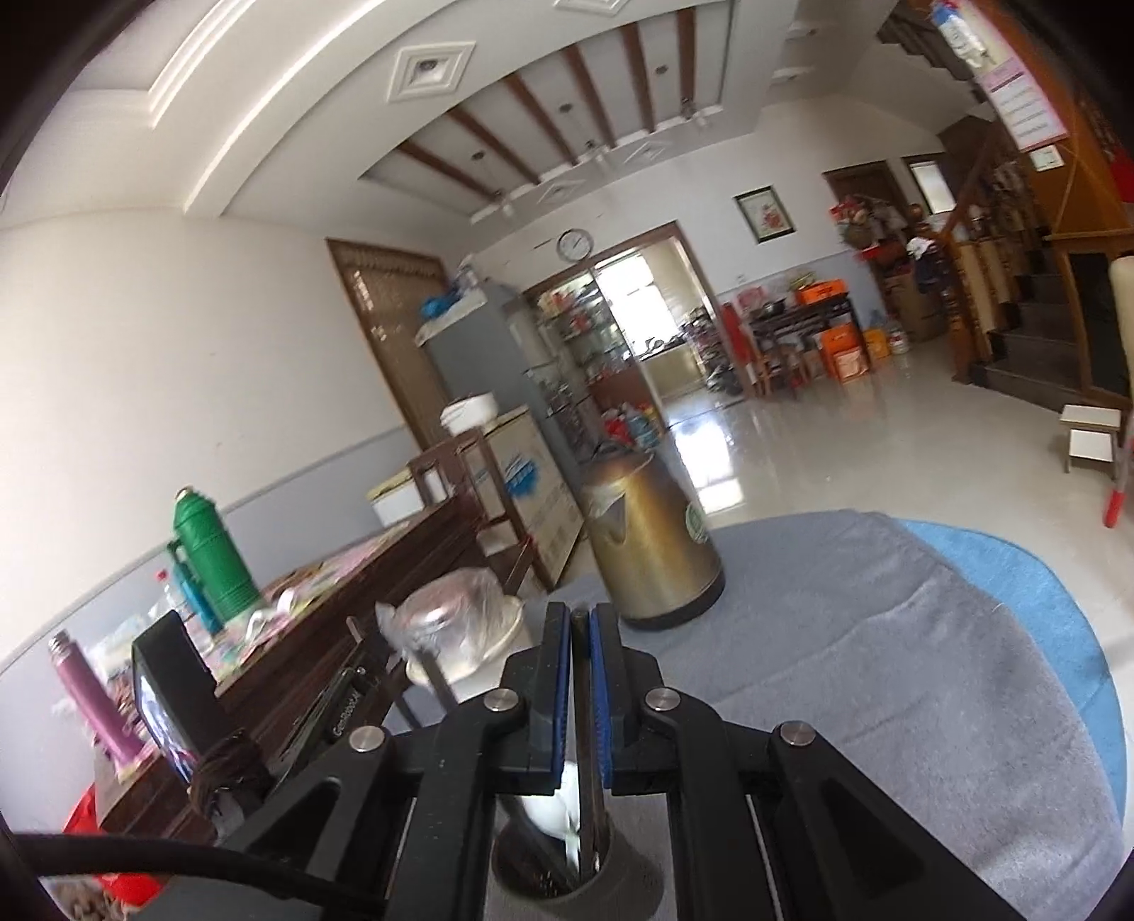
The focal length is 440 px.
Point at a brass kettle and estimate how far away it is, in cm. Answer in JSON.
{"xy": [655, 555], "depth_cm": 48.7}
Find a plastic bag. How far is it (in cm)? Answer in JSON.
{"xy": [454, 618], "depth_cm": 48.3}
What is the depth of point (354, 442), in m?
2.03
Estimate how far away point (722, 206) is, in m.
3.39
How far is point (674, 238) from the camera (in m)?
3.65
